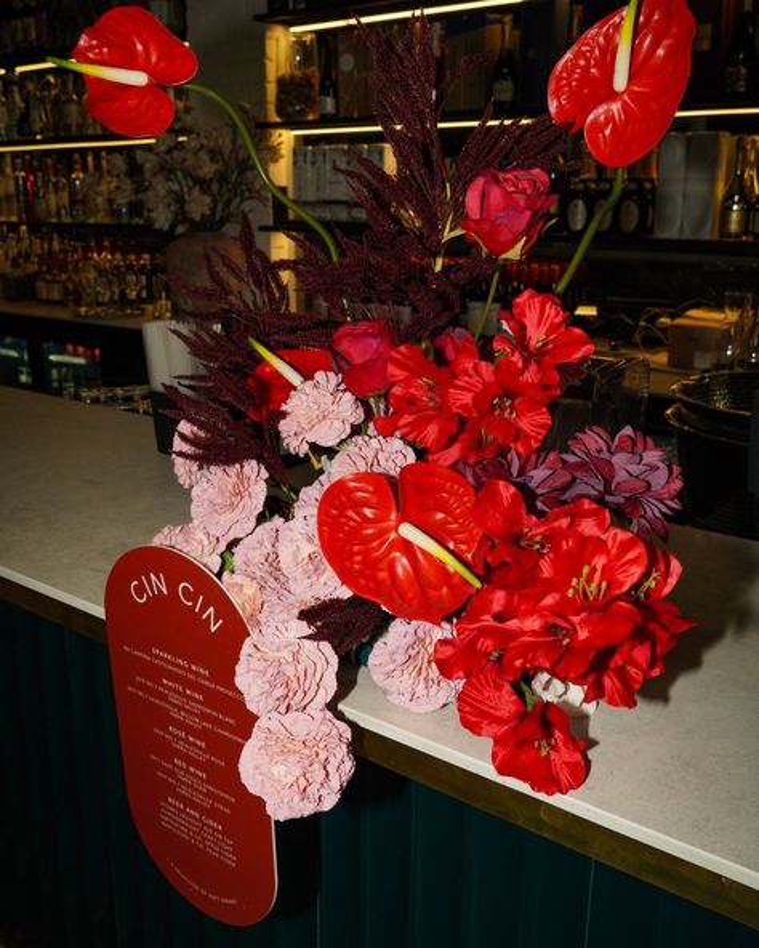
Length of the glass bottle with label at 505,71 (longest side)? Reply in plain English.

Looks like 0.24 meters.

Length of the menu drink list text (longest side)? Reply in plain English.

Looks like 0.35 meters.

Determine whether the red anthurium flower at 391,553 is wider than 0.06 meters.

Yes

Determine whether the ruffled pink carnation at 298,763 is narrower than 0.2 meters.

Yes

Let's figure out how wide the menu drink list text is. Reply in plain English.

Maybe 0.12 meters.

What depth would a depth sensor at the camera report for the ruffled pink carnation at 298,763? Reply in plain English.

Roughly 1.18 meters.

